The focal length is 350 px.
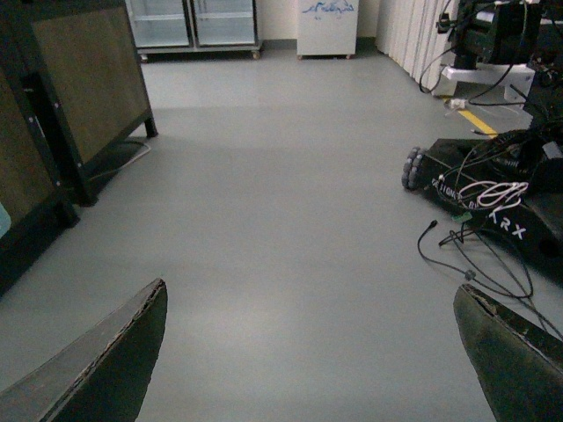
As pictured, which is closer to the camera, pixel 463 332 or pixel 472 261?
pixel 463 332

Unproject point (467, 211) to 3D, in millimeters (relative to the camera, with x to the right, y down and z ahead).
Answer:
(539, -11, 1011)

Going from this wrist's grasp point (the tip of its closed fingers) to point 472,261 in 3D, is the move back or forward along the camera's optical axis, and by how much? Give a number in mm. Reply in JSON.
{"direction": "forward", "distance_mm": 839}

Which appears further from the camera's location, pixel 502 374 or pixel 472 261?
pixel 472 261

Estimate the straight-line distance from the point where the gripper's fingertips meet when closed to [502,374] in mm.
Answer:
50

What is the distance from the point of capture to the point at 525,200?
2.838ft

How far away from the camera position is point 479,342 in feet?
0.288

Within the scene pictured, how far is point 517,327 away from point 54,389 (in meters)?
0.095

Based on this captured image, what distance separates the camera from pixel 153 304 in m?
0.088

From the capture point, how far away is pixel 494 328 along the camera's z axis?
82 millimetres

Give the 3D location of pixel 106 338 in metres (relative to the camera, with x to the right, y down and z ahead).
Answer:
(-0.037, 0.026, 0.073)

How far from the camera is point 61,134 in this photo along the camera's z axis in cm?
108.5

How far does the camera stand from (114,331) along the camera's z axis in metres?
0.075

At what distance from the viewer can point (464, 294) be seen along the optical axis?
0.312ft

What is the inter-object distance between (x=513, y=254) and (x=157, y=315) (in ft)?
3.595

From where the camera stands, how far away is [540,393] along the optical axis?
71 mm

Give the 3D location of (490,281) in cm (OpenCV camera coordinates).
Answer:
(51.9, 16.6, 86.5)

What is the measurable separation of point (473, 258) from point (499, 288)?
4.51 inches

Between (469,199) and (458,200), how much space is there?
3.1 cm

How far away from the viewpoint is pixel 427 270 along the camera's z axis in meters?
0.909

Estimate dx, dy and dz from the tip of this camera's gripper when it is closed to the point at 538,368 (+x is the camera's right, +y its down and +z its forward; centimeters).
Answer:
(4.4, 0.9, -3.0)

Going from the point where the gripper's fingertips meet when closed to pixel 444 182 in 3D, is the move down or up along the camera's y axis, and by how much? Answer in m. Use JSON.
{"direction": "up", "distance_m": 0.123}
